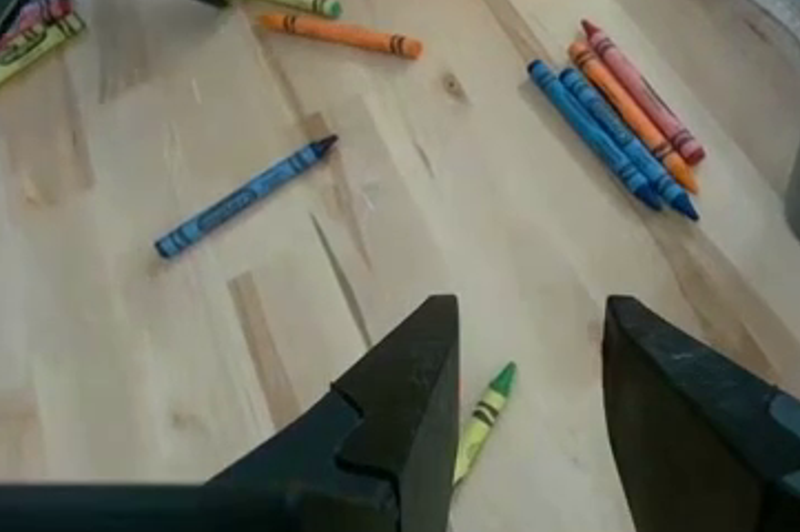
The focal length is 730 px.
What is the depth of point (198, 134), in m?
0.345
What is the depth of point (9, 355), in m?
0.301
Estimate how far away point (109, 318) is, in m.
0.303
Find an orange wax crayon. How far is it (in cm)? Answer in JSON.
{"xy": [581, 54], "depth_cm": 33.1}
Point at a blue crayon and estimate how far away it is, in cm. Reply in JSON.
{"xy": [286, 171], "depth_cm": 32.2}
